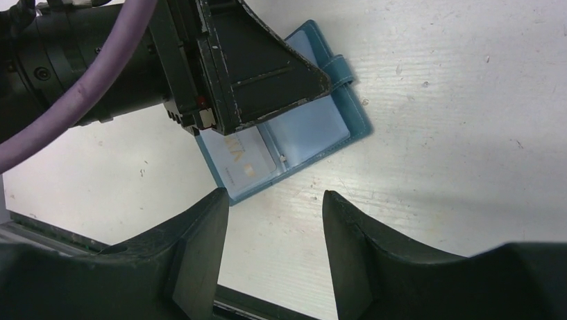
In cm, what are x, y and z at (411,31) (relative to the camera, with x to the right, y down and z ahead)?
(9.0, -9.1, 21.2)

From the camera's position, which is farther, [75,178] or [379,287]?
[75,178]

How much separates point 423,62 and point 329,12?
3.24 inches

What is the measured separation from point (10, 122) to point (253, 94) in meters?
0.116

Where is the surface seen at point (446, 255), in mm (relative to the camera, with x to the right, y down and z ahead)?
(38, 22, 70)

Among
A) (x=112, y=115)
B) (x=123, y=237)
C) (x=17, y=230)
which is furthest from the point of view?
(x=17, y=230)

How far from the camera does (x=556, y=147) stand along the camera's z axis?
184 millimetres

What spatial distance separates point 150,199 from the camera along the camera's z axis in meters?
0.354

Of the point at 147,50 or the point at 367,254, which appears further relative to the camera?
the point at 147,50

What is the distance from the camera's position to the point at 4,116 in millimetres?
132

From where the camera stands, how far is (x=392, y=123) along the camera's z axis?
0.225 meters

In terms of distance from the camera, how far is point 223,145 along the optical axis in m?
0.286

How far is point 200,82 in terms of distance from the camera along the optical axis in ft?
0.520

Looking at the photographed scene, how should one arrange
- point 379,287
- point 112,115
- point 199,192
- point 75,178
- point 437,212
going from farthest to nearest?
1. point 75,178
2. point 199,192
3. point 437,212
4. point 112,115
5. point 379,287

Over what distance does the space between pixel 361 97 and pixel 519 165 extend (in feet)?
0.370

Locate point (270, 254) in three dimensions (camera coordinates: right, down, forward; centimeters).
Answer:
(-1.3, 9.0, 28.7)

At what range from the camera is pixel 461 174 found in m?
0.209

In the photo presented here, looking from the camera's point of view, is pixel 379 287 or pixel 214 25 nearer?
pixel 379 287

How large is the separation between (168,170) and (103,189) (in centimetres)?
12.6

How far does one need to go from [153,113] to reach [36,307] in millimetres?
330

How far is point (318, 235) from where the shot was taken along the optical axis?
0.262 m

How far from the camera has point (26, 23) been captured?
0.131m

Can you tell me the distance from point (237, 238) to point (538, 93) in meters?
0.265
